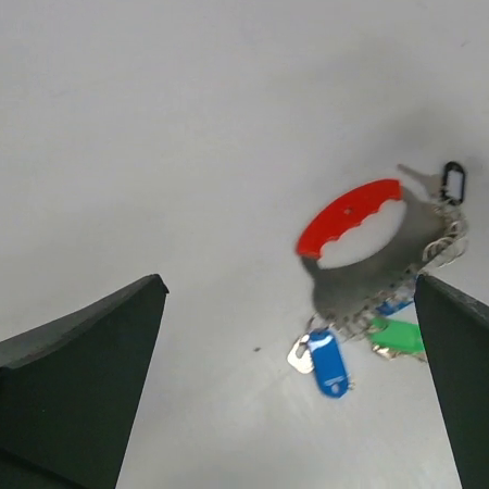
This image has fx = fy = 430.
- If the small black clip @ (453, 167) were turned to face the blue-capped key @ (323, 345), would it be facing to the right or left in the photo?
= left
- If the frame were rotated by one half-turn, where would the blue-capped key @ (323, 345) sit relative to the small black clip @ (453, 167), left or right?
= right
